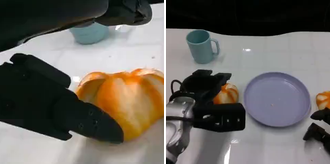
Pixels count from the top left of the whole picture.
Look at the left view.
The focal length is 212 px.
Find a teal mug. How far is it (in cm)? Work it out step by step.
Position in the image: (90, 33)
Edges: (74, 37), (109, 30)
Apparent size = √((109 − 74)² + (37 − 30)²) = 36 px
True size ≈ 6.9 cm
Distance = focal length × true size ÷ apparent size = 212 × 6.9 ÷ 36 = 40.6 cm
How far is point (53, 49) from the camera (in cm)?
39.8
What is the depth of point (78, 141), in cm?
21.6
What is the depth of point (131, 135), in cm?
18.5
